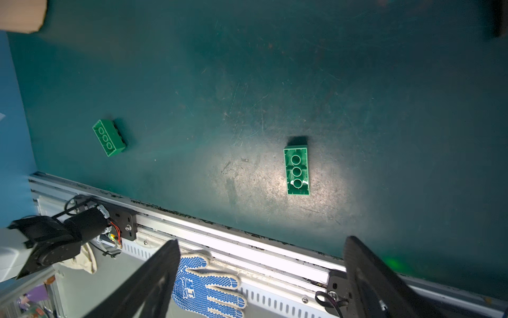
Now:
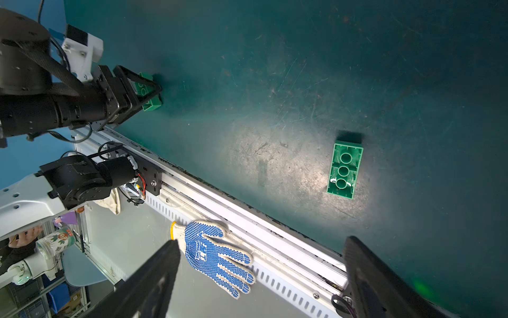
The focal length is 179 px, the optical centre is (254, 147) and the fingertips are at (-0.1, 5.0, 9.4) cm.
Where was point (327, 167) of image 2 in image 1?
[284, 171]
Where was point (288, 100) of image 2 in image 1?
[240, 119]
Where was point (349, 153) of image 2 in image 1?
[297, 155]
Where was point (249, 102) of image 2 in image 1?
[207, 128]
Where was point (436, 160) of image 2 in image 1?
[367, 145]
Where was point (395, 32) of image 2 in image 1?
[309, 50]
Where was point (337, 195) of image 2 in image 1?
[298, 194]
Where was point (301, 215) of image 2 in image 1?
[274, 222]
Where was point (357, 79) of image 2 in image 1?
[291, 91]
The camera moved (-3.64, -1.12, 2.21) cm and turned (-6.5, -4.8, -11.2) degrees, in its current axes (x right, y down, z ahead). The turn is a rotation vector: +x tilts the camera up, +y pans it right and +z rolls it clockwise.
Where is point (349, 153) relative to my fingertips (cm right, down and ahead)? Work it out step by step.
In image 1: (297, 155)
Lens distortion: small
Without the rotation = (297, 155) rotated by (6.5, 4.8, 11.2) degrees = (313, 145)
Shift in x = 313 - 349 = -36 px
Pixels from centre = 313 - 254 = 59 px
Depth = (focal length * move right - pixels from centre * move ahead) / shift = (179 * (-3.64) - 59 * 2.21) / (-36) = (-651.56 - 130.39) / (-36) = -781.95 / (-36) = 21.7 cm
Right of the camera = (x - centre x) * depth / focal length = (349 - 254) * 21.7 / 179 = 11.5 cm
Down from the camera = (y - centre y) * depth / focal length = (153 - 147) * 21.7 / 179 = 0.7 cm
From the fingertips = (right, down, depth) - fingertips = (11.5, 0.7, 21.7) - (-0.1, 5.0, 9.4) = (11.6, -4.3, 12.3) cm
Between the fingers? no
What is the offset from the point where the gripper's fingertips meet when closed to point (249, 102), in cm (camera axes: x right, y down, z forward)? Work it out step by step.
In image 1: (207, 128)
Lens distortion: small
Without the rotation = (207, 128) rotated by (6.5, 4.8, 11.2) degrees = (228, 100)
Shift in x = 228 - 249 = -21 px
Pixels from centre = 228 - 254 = -26 px
Depth = (focal length * move right - pixels from centre * move ahead) / shift = (179 * (-3.64) - (-26) * 2.21) / (-21) = (-651.56 - (-57.46)) / (-21) = -594.1 / (-21) = 28.3 cm
Right of the camera ≈ -0.9 cm
Down from the camera ≈ -6.6 cm
From the fingertips = (right, down, depth) - fingertips = (-0.9, -6.6, 28.3) - (-0.1, 5.0, 9.4) = (-0.8, -11.6, 18.9) cm
Between the fingers? no
